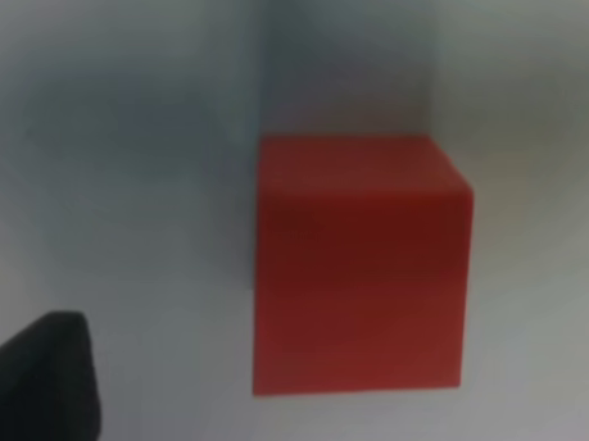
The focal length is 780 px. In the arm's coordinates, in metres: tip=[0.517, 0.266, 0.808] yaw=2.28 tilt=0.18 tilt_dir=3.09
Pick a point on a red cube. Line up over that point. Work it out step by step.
Red cube: pixel (358, 263)
Going straight down, the gripper lands at: (377, 283)
Offset right in the image: about -0.003 m
Offset up in the image: about 0.004 m
Image right, in the arm's axes = (cos(yaw), sin(yaw)) = (cos(2.28), sin(2.28)) = (-0.651, 0.759)
Image up, in the arm's axes = (-sin(yaw), cos(yaw)) = (-0.759, -0.651)
Move = offset right * image right + offset up * image up = -0.003 * (-0.651, 0.759) + 0.004 * (-0.759, -0.651) = (-0.001, -0.005) m
Target = tip + move = (0.517, 0.266) + (-0.001, -0.005) = (0.516, 0.261) m
Distance to move = sqrt((-0.001)^2 + (-0.005)^2) = 0.005 m
Already lined up (within 0.02 m)? 0.005 < 0.02, so yes
